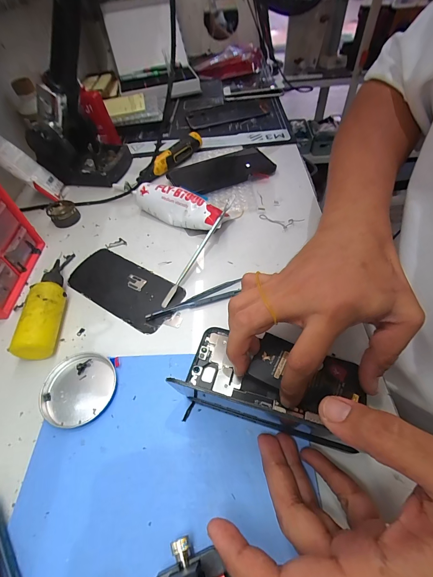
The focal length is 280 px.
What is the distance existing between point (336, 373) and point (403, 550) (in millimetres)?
128

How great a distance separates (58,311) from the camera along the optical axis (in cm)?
29.3

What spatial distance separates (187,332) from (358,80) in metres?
1.313

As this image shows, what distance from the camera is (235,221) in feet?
1.254

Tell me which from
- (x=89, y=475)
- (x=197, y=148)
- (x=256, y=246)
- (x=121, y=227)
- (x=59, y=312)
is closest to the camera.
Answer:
(x=89, y=475)

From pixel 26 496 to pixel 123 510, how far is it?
7.8cm

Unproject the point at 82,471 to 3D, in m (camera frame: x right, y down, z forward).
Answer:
(-0.104, 0.142, 0.213)

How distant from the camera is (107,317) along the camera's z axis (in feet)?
1.006

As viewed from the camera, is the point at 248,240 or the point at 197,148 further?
the point at 197,148

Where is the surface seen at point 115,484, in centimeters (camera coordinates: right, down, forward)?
(-7.6, 14.8, 20.8)

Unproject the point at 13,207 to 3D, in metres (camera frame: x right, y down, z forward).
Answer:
(-0.244, -0.098, 0.330)

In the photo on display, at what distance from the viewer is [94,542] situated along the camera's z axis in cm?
18.9

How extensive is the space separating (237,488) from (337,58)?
1.676 metres

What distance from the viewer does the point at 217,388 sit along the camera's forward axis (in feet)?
0.787

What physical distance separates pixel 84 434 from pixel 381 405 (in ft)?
0.826

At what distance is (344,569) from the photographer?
0.384 ft

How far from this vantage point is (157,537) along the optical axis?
188mm

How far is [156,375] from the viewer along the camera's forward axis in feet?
0.835

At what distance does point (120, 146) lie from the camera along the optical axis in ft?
1.615

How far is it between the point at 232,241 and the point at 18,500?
0.319 meters

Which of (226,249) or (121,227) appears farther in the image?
(121,227)

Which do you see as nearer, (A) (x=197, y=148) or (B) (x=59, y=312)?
(B) (x=59, y=312)

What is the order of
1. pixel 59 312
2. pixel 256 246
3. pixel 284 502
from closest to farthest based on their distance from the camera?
pixel 284 502 < pixel 59 312 < pixel 256 246
